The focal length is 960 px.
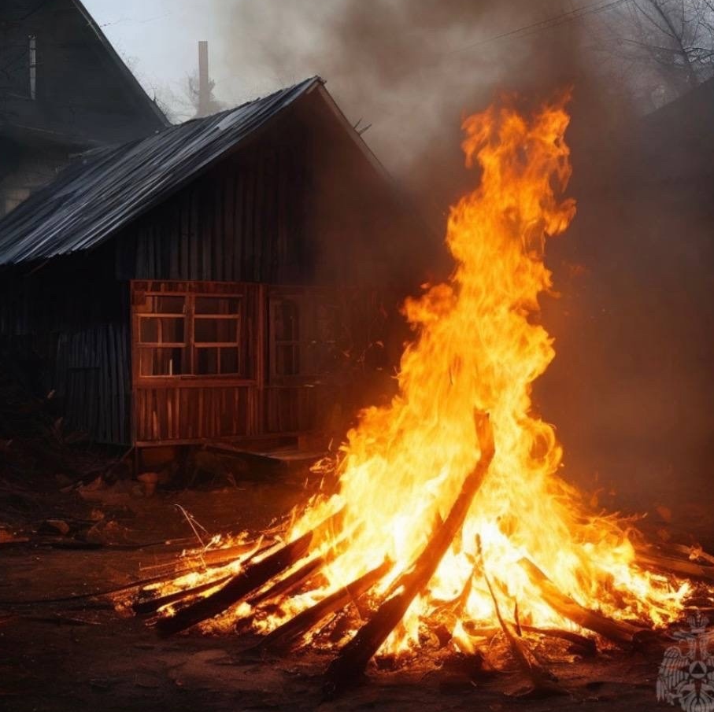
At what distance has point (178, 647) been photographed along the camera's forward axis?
21.7 ft

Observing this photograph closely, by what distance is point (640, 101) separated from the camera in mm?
30094

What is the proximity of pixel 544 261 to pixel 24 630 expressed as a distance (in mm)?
12284

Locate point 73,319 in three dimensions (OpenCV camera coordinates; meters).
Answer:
(-4.60, -0.59, 15.41)

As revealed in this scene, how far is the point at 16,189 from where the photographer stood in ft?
73.0

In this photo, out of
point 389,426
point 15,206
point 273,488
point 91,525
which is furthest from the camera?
point 15,206

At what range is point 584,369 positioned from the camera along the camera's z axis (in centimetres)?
1649

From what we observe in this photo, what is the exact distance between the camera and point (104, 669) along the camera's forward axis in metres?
6.14

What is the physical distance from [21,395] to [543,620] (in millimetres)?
11417

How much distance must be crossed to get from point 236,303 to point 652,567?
8.70 metres

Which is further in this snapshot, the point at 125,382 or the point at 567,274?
the point at 567,274

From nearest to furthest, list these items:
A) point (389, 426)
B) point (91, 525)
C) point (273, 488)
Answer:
point (389, 426)
point (91, 525)
point (273, 488)

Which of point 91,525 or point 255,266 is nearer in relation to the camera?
point 91,525

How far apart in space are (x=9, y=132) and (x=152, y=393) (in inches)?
415

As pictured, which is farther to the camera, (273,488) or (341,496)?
(273,488)

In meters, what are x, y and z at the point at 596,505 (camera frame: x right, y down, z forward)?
(3.08, 1.92, 12.43)

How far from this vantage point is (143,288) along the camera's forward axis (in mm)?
13954

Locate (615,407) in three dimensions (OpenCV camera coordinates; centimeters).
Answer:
(438, 87, 1627)

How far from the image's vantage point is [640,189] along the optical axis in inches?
660

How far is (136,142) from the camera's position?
62.5 feet

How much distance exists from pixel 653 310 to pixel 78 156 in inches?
552

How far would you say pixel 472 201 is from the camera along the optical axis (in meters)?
9.02

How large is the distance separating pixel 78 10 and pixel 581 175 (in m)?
14.1
